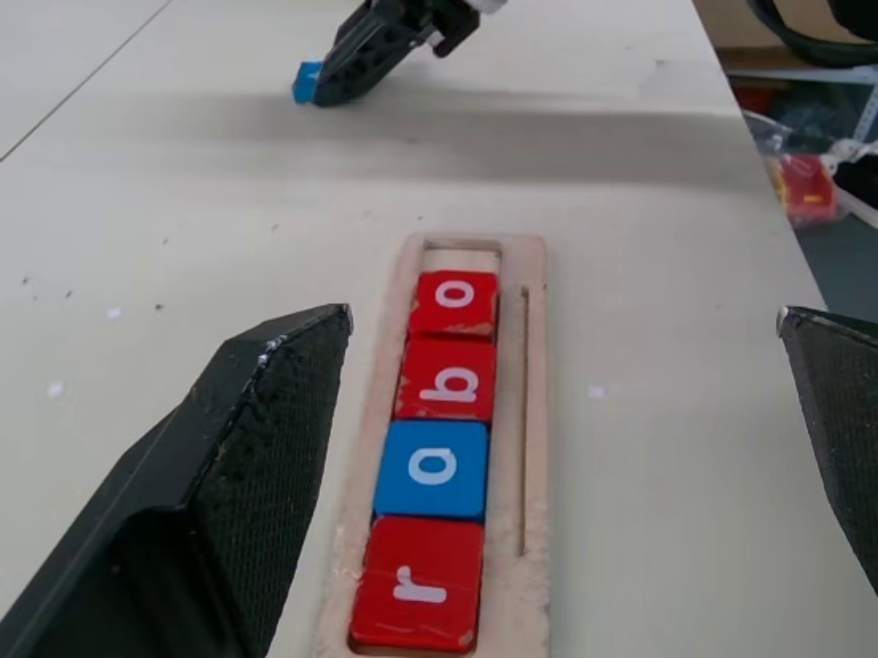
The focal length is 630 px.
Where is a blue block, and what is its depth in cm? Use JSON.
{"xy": [433, 477], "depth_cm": 18.1}
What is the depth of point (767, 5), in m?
0.295
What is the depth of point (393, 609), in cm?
15.6
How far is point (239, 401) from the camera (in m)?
0.067
